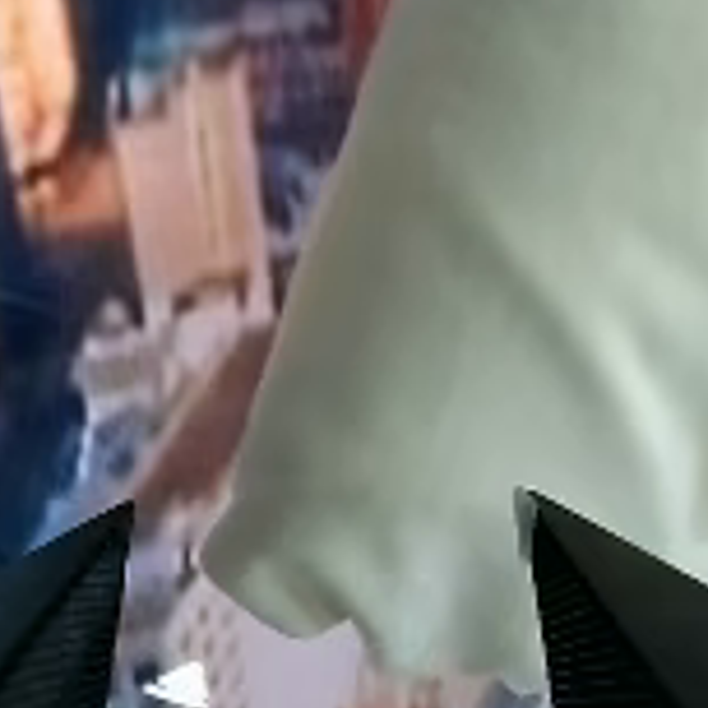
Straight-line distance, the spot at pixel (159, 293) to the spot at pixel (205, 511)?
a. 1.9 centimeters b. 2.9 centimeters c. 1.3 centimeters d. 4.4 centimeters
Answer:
d
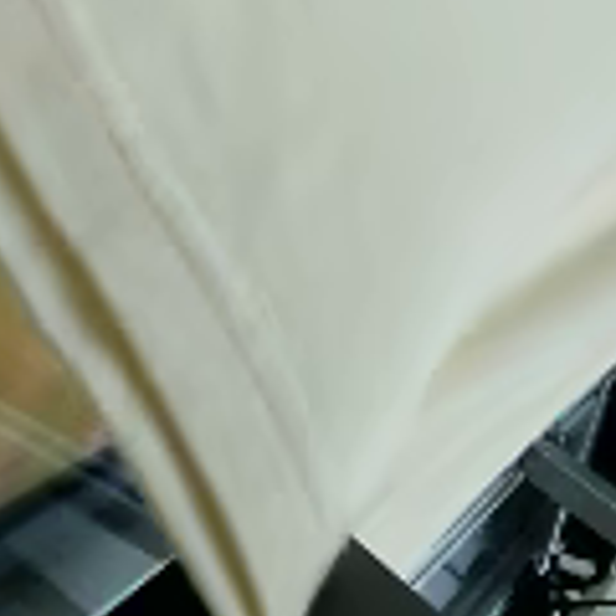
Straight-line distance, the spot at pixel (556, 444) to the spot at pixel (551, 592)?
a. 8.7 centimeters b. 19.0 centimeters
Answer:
b
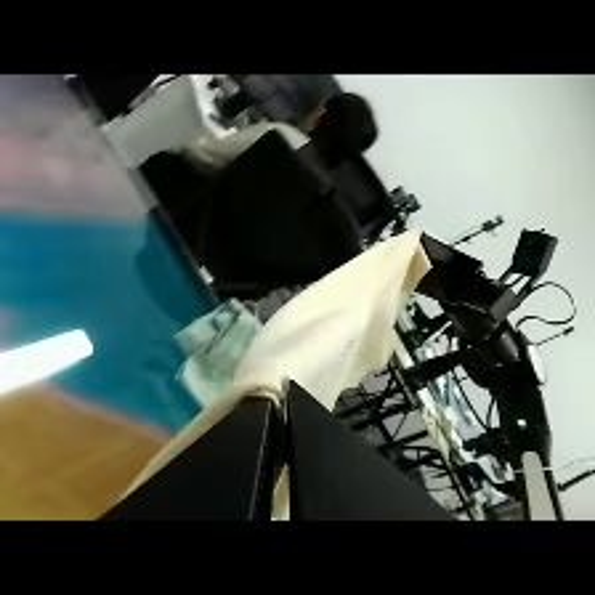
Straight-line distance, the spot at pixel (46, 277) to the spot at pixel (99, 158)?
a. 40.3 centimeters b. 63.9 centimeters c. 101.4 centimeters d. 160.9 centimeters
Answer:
a
